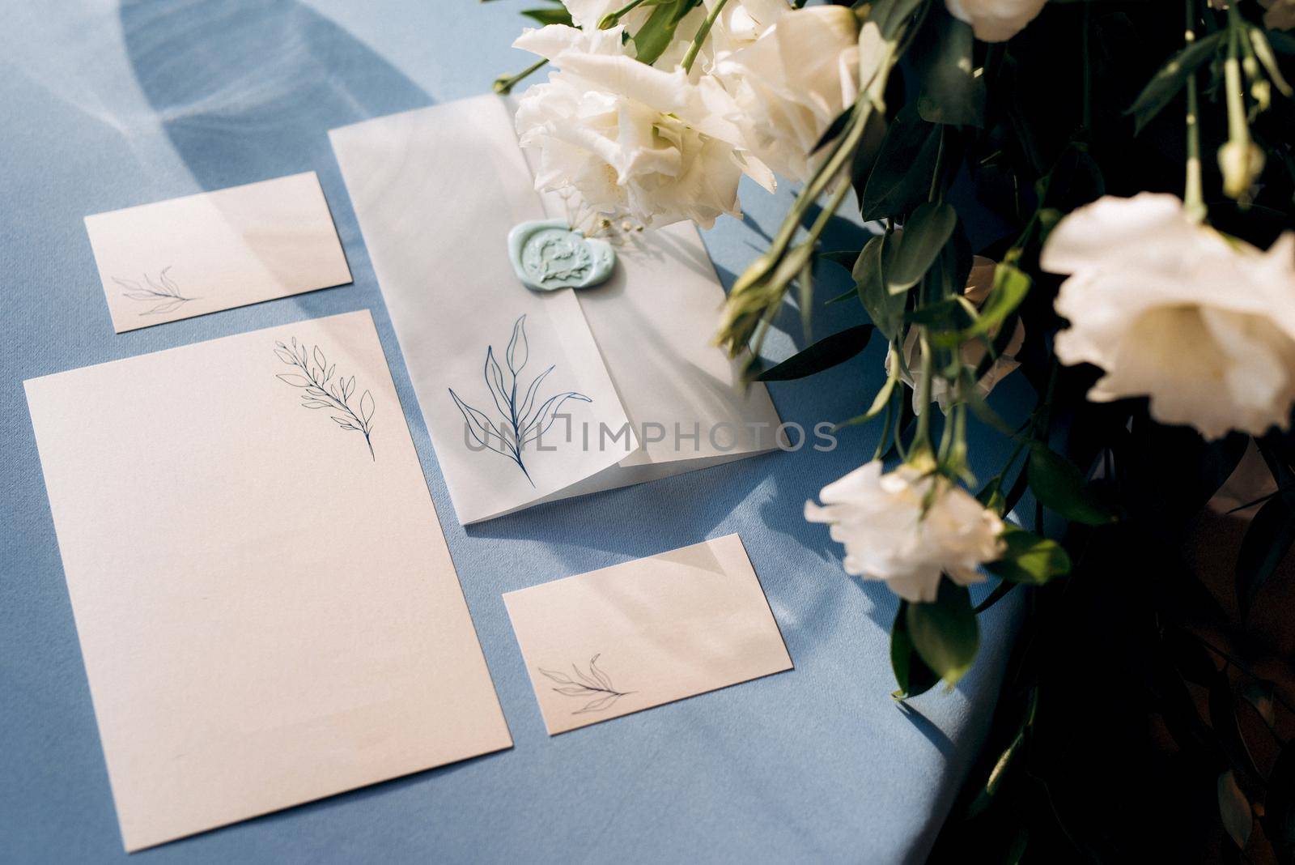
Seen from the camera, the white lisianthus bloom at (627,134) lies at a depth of 35 centimetres.
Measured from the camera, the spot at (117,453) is 41 centimetres away.
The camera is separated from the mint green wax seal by 46 centimetres.
